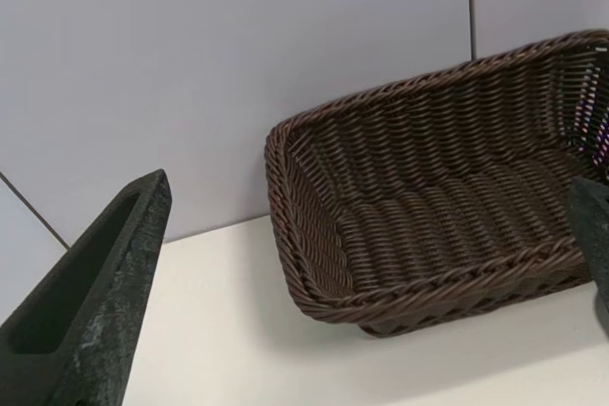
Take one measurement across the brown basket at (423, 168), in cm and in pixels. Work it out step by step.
Actual size ≈ 18.8 cm
Edge pixels: (480, 59), (545, 293)
Size in the image = √((545 - 480)² + (293 - 59)²) = 243 px
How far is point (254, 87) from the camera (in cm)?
42.2
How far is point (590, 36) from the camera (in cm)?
42.3
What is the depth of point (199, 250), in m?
0.512
